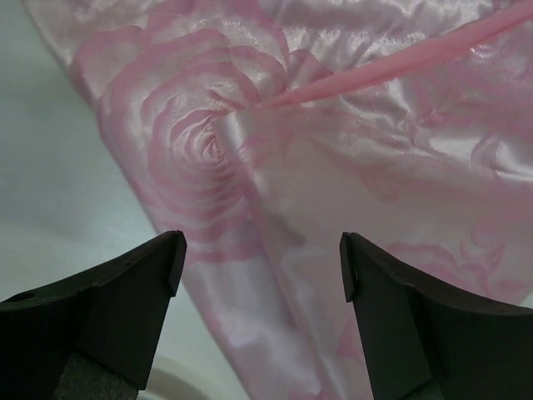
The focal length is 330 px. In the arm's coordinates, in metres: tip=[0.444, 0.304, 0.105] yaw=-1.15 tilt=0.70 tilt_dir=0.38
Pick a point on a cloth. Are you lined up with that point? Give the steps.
Cloth: at (271, 127)
Spot straight below the gripper: (262, 216)
Gap right in the picture ≈ 0.006 m
Gap up in the picture ≈ 0.052 m
Picture right, in the arm's axes = (cos(yaw), sin(yaw)) = (cos(-1.15), sin(-1.15)) = (0.408, -0.913)
Picture up, in the arm's axes = (-sin(yaw), cos(yaw)) = (0.913, 0.408)
Move = gap right · picture right + gap up · picture up = 0.006 · (0.408, -0.913) + 0.052 · (0.913, 0.408) = (0.050, 0.016) m
Goal = tip + move = (0.444, 0.304) + (0.050, 0.016) = (0.494, 0.320) m
Length of the move = √(0.050² + 0.016²) = 0.052 m
Lined up (within 0.02 m)? 0.052 ≥ 0.02, so no
